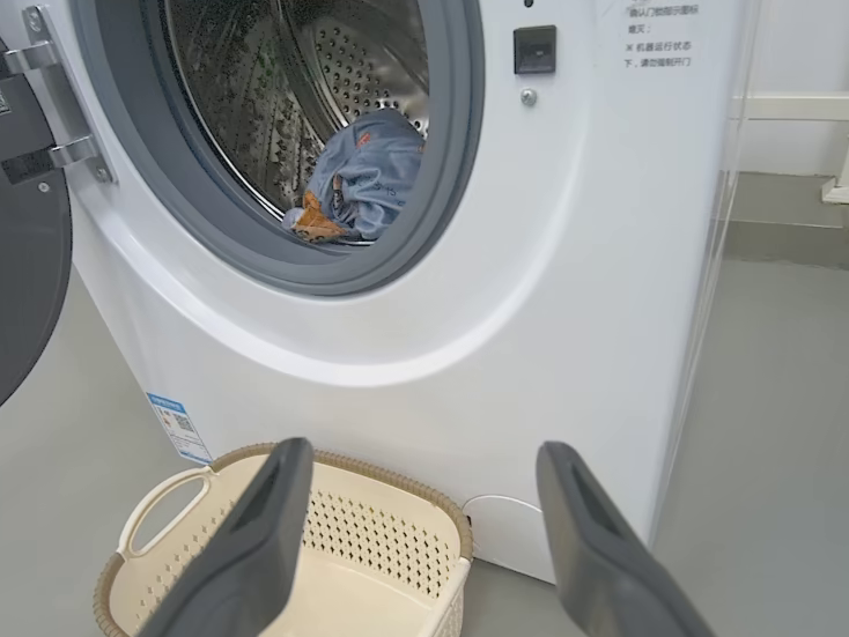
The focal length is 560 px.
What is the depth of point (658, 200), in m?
0.273
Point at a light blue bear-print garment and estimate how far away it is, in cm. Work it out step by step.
Location: (363, 177)
Opposite edges: (332, 219), (406, 120)
Apparent size = sqrt((406 - 332)**2 + (219 - 120)**2) = 124 px
Physical size ~ 11.2 cm
Depth = focal length * physical size / apparent size = 560 * 11.2 / 124 = 50.6 cm
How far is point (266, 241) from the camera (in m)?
0.481
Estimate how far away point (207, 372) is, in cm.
56.4
